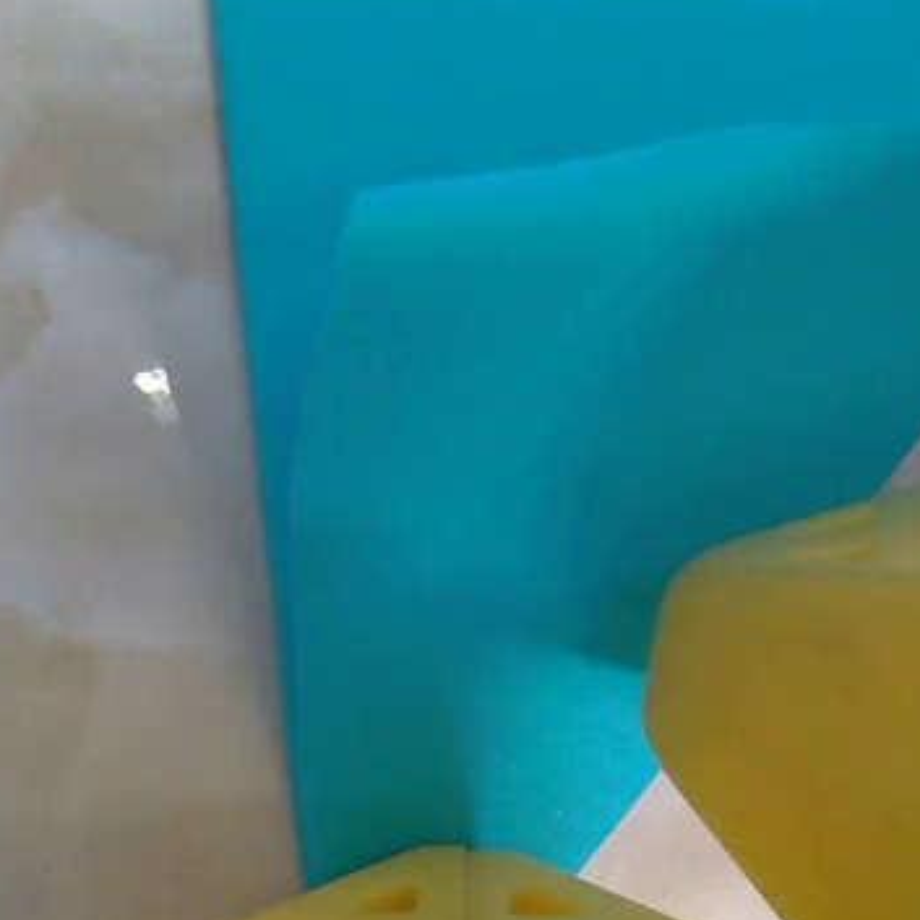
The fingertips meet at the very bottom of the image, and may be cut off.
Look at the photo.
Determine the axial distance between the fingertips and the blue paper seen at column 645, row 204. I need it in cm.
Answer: 2.6
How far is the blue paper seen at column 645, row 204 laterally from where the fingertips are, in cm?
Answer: right: 1.6
